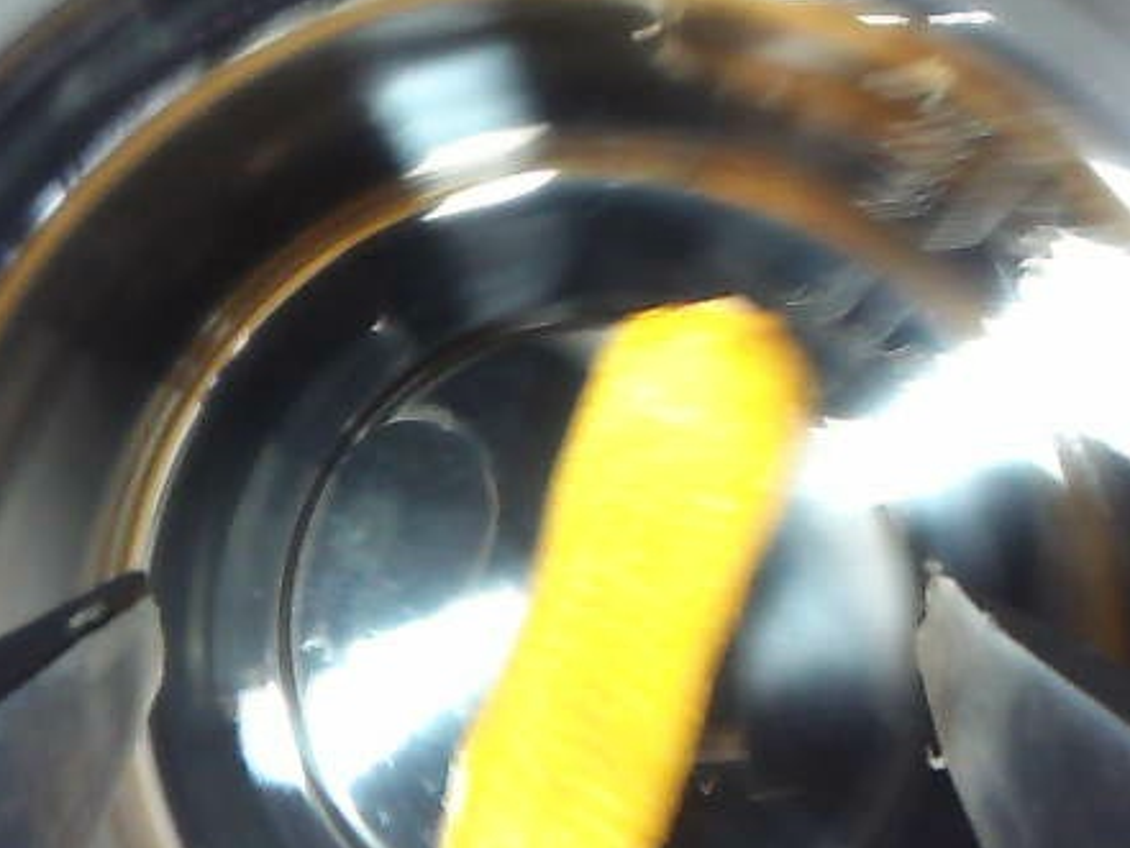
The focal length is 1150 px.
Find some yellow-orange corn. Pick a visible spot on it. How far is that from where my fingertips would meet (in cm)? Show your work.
Where the fingertips would meet: at (539, 601), depth ≈ 13.4 cm
Yellow-orange corn: at (700, 395), depth ≈ 19.9 cm
Ahead = object depth - fingertip depth = 19.9 - 13.4 = 6.5 cm
Right of the fingertips ≈ 2.8 cm
Down from the fingertips ≈ -2.3 cm
Straight-line distance = √(ahead² + right² + down²) = √(6.5² + 2.8² + (-2.3)²) = 7.4 cm
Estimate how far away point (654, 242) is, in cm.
25.5
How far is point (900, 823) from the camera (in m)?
0.23
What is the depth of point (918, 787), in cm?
23.2
